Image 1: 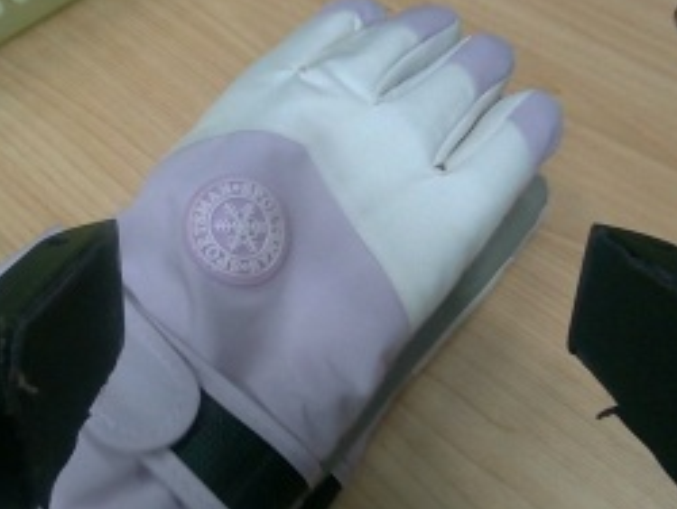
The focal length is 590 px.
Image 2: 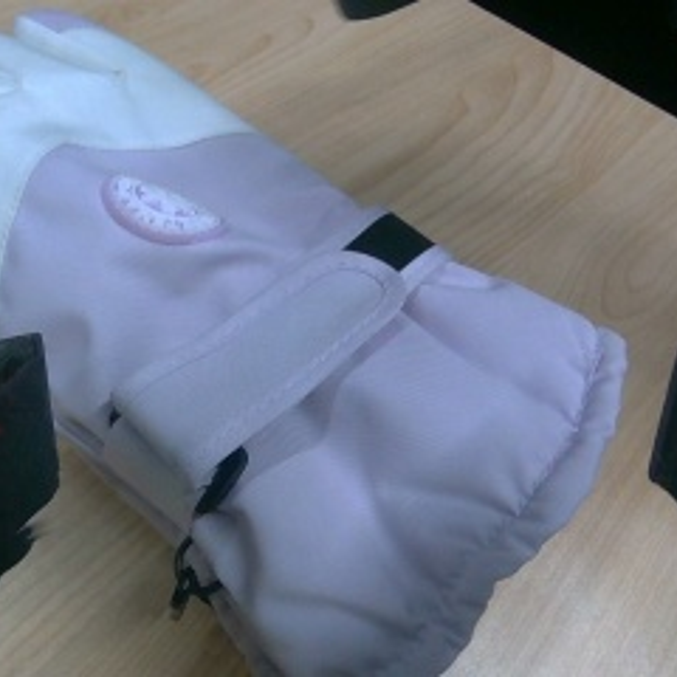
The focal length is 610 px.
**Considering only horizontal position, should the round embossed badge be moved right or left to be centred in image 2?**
right

